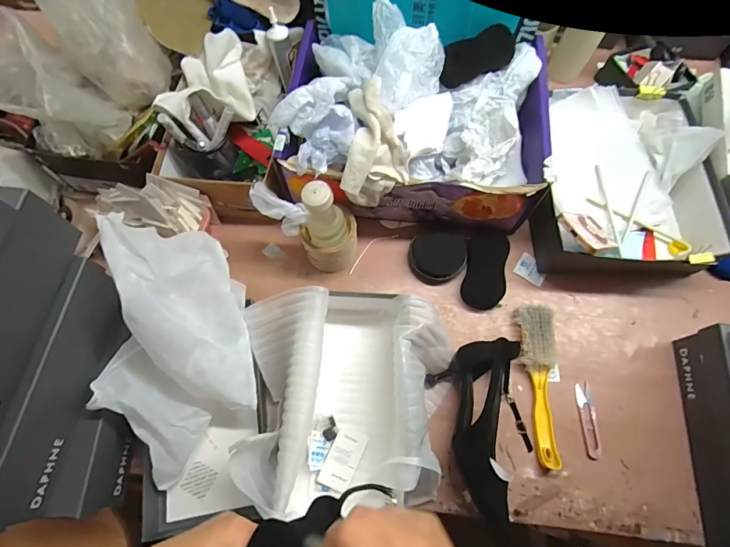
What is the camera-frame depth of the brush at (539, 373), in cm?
58.1
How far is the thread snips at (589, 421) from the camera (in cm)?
57.4
